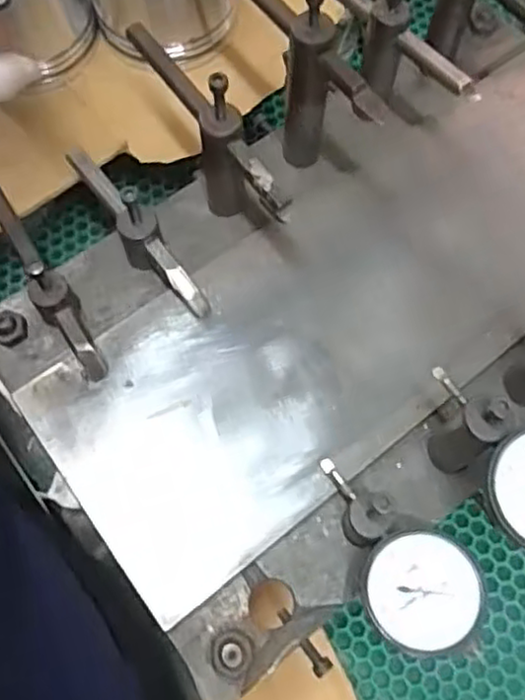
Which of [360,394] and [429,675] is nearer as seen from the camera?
[360,394]

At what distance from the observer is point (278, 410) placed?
38.6 cm

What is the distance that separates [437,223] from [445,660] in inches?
11.21

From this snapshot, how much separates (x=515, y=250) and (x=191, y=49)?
0.880ft

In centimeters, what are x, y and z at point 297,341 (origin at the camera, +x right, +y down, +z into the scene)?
(2.0, -0.6, 40.1)

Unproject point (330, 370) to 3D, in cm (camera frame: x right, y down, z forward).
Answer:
(3.8, 1.1, 39.5)

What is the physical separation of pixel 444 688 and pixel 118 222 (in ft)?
1.186

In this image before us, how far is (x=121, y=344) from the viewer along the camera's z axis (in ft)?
1.315

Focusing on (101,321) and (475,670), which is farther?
(475,670)

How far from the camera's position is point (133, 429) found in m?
0.384

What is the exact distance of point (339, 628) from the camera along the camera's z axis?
0.473 metres

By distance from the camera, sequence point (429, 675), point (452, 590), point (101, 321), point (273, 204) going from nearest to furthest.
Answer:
1. point (452, 590)
2. point (273, 204)
3. point (101, 321)
4. point (429, 675)

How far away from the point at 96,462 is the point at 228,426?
0.073 metres

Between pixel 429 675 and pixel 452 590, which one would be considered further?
pixel 429 675

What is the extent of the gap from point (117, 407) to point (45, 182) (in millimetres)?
181

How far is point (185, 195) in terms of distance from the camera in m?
0.450

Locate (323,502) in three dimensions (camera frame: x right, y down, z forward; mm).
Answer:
(32, 78, 370)

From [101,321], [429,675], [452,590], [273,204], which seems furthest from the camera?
[429,675]

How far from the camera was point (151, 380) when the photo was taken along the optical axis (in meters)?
0.393

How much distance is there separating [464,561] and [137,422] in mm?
181

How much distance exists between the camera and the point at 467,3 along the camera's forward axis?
1.397ft

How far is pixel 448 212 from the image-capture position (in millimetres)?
436

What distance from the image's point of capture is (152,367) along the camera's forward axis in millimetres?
395
